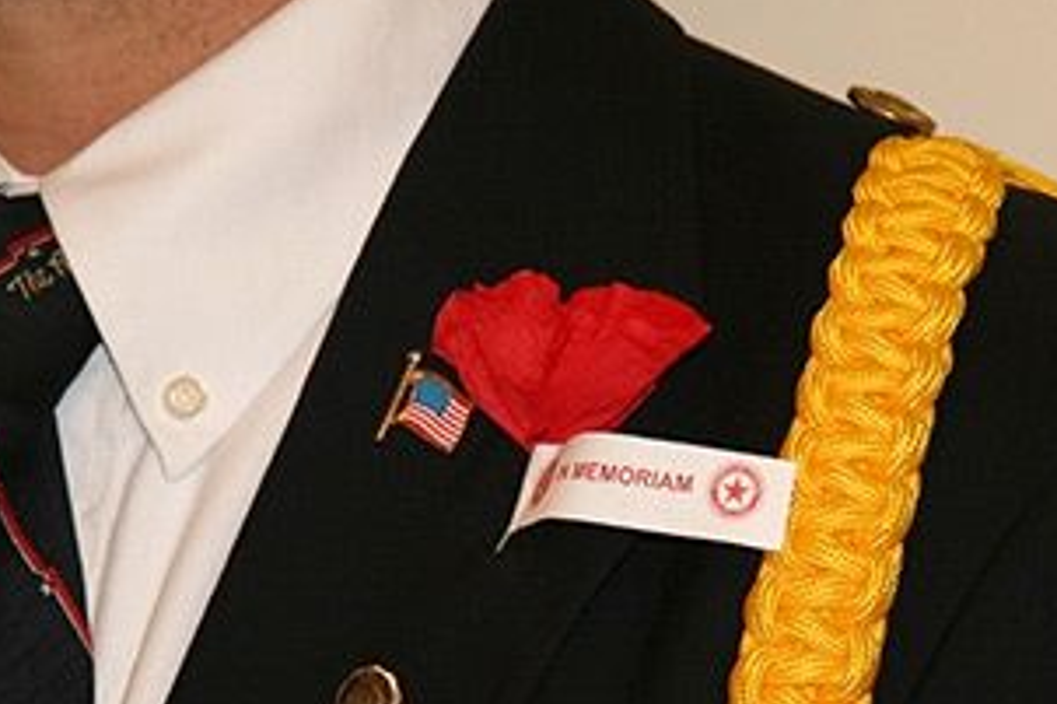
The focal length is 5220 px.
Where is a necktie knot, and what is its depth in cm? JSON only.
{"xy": [5, 309], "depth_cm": 118.0}
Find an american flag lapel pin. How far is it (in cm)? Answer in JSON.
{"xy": [428, 408], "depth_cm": 114.2}
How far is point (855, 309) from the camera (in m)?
1.150
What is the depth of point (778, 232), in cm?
117.9
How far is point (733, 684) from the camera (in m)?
1.112
